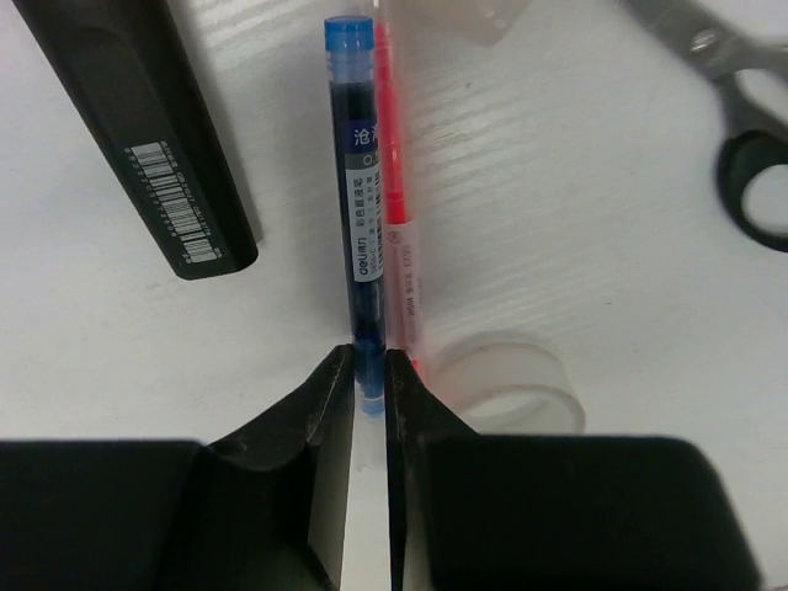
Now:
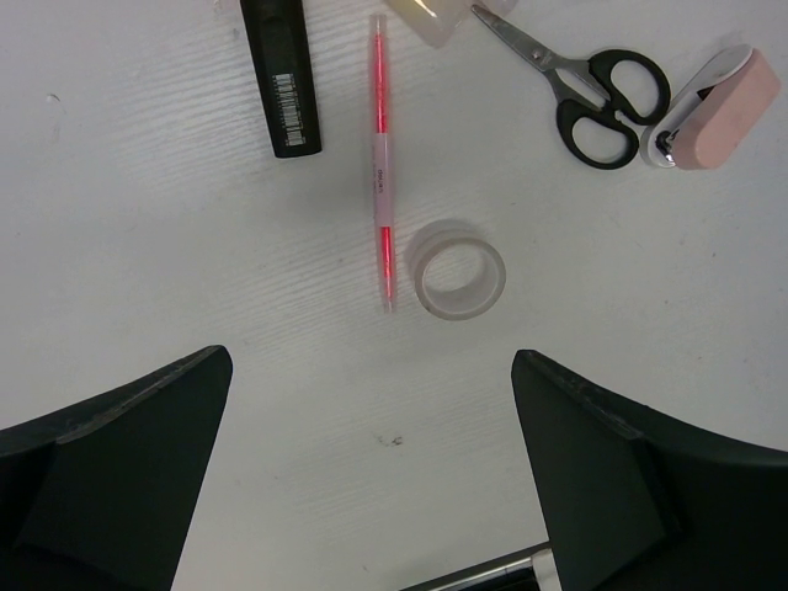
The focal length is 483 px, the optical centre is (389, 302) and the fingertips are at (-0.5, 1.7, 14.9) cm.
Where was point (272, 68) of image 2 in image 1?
[119, 130]
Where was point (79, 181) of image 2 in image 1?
out of view
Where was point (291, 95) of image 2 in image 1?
[173, 181]
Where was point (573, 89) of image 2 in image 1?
[768, 109]
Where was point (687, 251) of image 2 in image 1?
out of view
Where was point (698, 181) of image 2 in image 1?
out of view
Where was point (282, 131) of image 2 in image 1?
[174, 240]
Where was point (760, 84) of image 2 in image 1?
out of view
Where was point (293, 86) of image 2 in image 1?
[173, 165]
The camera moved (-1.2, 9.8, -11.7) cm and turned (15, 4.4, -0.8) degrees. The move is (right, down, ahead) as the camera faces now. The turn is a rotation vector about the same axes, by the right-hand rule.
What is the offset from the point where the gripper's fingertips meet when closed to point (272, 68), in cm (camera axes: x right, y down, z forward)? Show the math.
Match in image 1: (119, 130)
Lens distortion: small
Corrected for the turn = (119, 130) rotated by (-15, -4.4, 0.8) degrees = (87, 255)
Disparity in y = 255 - 68 = 187 px
Pixels from centre = 255 - 302 = -47 px
Depth = (focal length * move down - pixels from centre * move ahead) / disparity = (483 * 9.8 - (-47) * (-11.7)) / 187 = (4733.4 - 549.9) / 187 = 4183.5 / 187 = 22.4 cm
Right of the camera ≈ -5.5 cm
Down from the camera ≈ -11.0 cm
From the fingertips = (right, down, depth) - fingertips = (-5.5, -11.0, 22.4) - (-0.5, 1.7, 14.9) = (-5.0, -12.7, 7.5) cm
Would closing now pinch that exact spot? no
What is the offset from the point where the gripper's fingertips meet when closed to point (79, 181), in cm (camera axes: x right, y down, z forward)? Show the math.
Match in image 1: out of view, so can't triangulate
Depth by eye ≈ 24.1 cm
Right of the camera ≈ -15.7 cm
Down from the camera ≈ -6.1 cm
From the fingertips = (right, down, depth) - fingertips = (-15.7, -6.1, 24.1) - (-0.5, 1.7, 14.9) = (-15.2, -7.8, 9.2) cm
Would closing now pinch that exact spot? no
